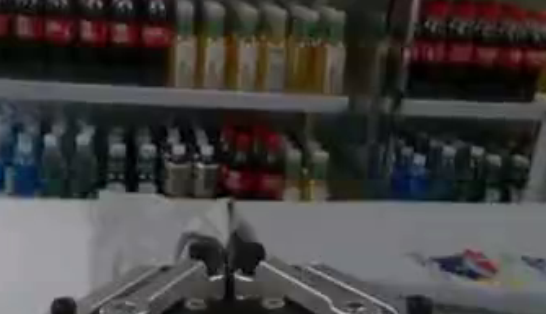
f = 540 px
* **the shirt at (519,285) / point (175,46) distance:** 0.93 m
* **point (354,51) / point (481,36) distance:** 0.34 m
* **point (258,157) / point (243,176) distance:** 0.06 m
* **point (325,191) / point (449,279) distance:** 0.96 m
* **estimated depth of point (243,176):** 1.32 m
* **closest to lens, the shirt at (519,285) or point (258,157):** the shirt at (519,285)
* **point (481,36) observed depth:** 1.41 m
